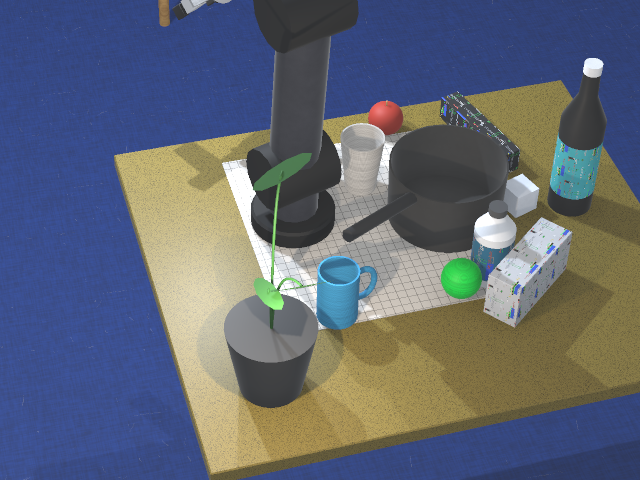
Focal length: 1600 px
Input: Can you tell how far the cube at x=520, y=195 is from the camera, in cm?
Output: 272 cm
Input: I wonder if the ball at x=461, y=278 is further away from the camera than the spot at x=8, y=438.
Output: No
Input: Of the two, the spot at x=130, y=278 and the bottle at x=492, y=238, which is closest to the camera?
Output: The bottle at x=492, y=238
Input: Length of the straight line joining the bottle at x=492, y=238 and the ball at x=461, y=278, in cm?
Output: 8 cm
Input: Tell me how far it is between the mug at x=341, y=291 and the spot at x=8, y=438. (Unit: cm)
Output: 111 cm
